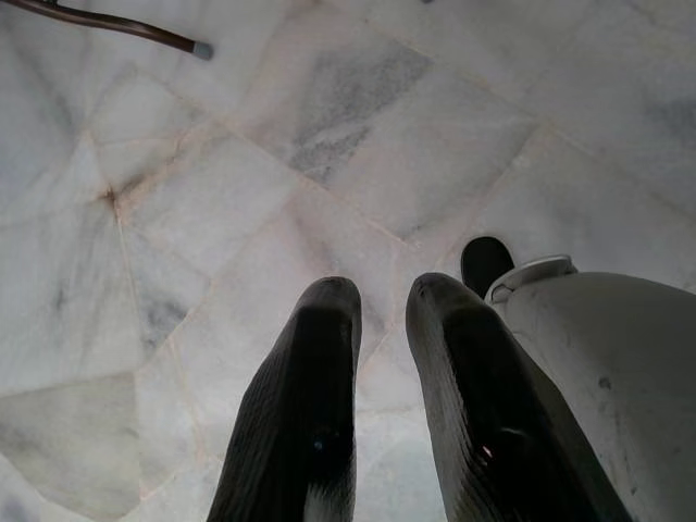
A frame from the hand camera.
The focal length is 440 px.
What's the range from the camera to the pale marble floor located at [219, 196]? 740 millimetres
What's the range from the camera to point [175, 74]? 768 millimetres
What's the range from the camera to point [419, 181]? 655 millimetres
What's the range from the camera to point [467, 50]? 639 millimetres
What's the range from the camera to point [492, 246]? 619 millimetres
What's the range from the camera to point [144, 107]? 788 millimetres
